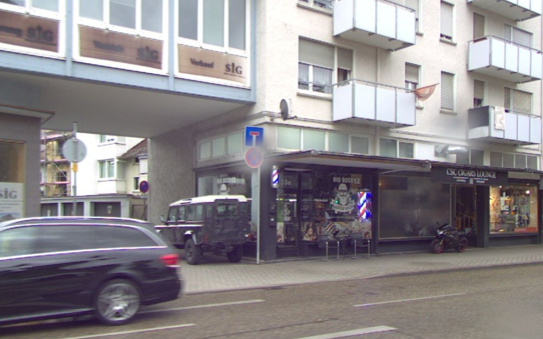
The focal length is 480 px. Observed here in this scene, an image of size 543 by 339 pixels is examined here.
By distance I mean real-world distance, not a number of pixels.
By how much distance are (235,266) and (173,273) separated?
20.2 feet

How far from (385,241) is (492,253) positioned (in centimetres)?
377

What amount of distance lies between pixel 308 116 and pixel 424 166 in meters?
6.17

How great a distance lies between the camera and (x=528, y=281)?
11.3 metres

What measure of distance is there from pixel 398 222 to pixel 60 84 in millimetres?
12857

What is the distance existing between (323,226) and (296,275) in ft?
17.1

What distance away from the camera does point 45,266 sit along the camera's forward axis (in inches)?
236

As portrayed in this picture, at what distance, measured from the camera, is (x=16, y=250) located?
5.75 m

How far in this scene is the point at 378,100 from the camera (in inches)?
667

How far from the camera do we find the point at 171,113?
18333mm

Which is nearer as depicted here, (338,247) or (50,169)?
(338,247)

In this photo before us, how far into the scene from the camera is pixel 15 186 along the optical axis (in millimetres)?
12815

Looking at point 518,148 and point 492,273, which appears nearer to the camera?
point 492,273

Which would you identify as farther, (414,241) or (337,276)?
(414,241)

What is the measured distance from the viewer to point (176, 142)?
67.4ft

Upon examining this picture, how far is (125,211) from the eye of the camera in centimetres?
2401

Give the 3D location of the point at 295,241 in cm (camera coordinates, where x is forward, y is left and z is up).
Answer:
(1673, -81, -242)

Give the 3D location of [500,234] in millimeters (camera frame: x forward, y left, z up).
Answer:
(23607, -10672, -2957)

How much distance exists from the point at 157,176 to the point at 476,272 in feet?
46.2

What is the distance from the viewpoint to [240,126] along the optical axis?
54.6ft

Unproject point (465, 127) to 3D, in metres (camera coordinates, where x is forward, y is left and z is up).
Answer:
(21.42, -8.13, 1.64)

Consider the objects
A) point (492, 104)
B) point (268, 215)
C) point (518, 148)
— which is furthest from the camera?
point (518, 148)

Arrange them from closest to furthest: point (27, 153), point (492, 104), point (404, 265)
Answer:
point (27, 153) < point (404, 265) < point (492, 104)
